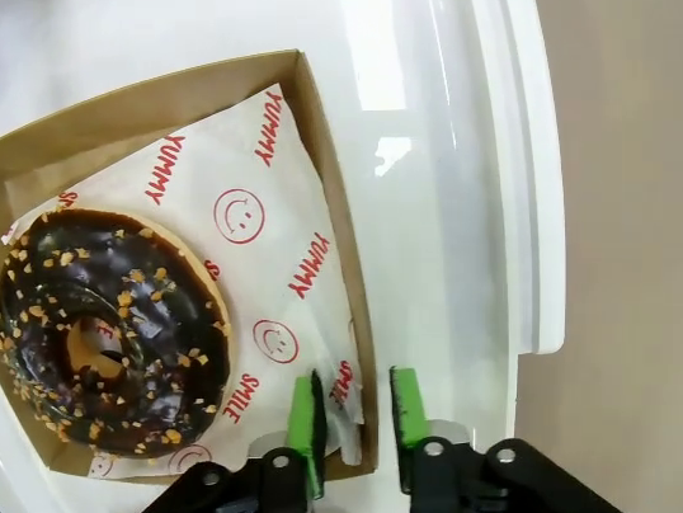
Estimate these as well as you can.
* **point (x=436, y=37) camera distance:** 13.1cm
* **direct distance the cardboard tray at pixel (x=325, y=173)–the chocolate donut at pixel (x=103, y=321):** 9.0cm
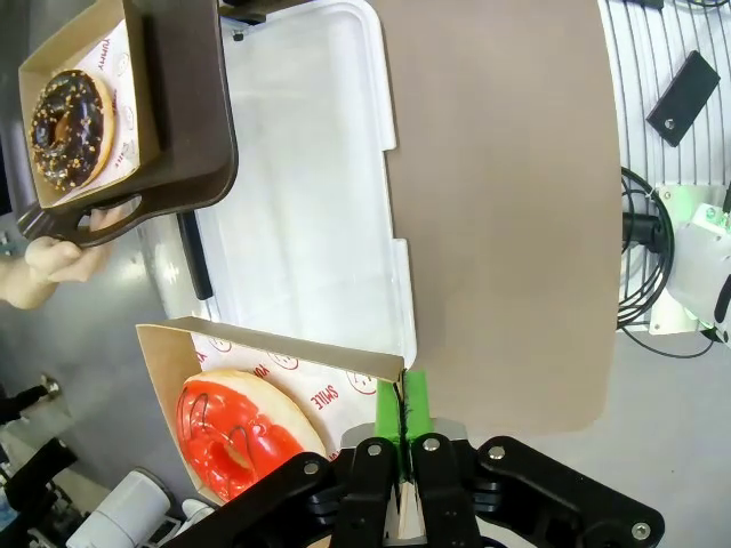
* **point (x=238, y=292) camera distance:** 55.5cm
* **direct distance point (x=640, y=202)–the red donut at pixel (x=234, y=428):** 58.5cm
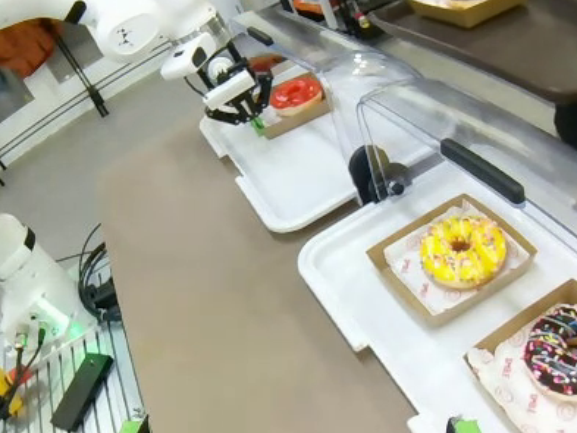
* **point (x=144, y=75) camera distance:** 402.1cm
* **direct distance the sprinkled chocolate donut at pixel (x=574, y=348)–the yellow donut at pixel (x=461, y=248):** 18.0cm
